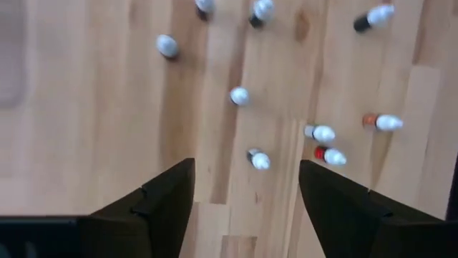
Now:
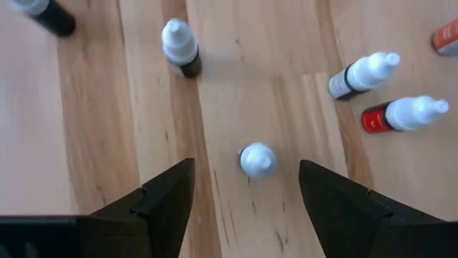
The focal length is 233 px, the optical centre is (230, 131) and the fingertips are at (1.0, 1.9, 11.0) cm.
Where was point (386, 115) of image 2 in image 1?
[324, 153]
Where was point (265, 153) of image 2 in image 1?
[266, 160]
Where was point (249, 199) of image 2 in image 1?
[247, 174]
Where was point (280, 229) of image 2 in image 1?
[258, 192]
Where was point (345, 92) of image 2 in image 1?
[310, 136]
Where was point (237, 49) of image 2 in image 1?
[264, 94]
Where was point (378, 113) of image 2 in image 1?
[322, 151]
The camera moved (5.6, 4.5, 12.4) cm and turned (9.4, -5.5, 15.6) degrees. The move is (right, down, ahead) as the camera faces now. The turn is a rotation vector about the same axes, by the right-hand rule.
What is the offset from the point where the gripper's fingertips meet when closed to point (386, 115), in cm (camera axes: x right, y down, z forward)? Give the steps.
Match in image 1: (324, 153)
Lens distortion: small
Without the rotation = (324, 153) rotated by (-9.4, 5.5, -15.6) degrees = (361, 163)
Disparity in y = 163 - 115 = 48 px
Pixels from centre = 163 - 131 = 32 px
Depth = (focal length × move down - pixels from centre × move ahead) / disparity = (233 × 4.5 - 32 × 12.4) / 48 = (1048.5 - 396.8) / 48 = 651.7 / 48 = 13.6 cm
Right of the camera = (x - centre x) × depth / focal length = (386 - 230) × 13.6 / 233 = 9.1 cm
Down from the camera = (y - centre y) × depth / focal length = (115 - 131) × 13.6 / 233 = -0.9 cm
Offset = (right, down, depth) - fingertips = (9.1, -0.9, 13.6) - (1.0, 1.9, 11.0) = (8.1, -2.8, 2.6) cm
Between the fingers? no
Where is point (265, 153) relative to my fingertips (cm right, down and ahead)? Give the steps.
Match in image 1: (266, 160)
Lens distortion: small
Without the rotation = (266, 160) rotated by (-9.4, 5.5, -15.6) degrees = (303, 186)
Disparity in x = 303 - 265 = 38 px
Pixels from centre = 303 - 230 = 73 px
Depth = (focal length × move right - pixels from centre × move ahead) / disparity = (233 × 5.6 - 73 × 12.4) / 38 = (1304.8 - 905.2) / 38 = 399.6 / 38 = 10.5 cm
Right of the camera = (x - centre x) × depth / focal length = (265 - 230) × 10.5 / 233 = 1.6 cm
Down from the camera = (y - centre y) × depth / focal length = (153 - 131) × 10.5 / 233 = 1.0 cm
Offset = (right, down, depth) - fingertips = (1.6, 1.0, 10.5) - (1.0, 1.9, 11.0) = (0.6, -0.9, -0.5) cm
Between the fingers? maybe
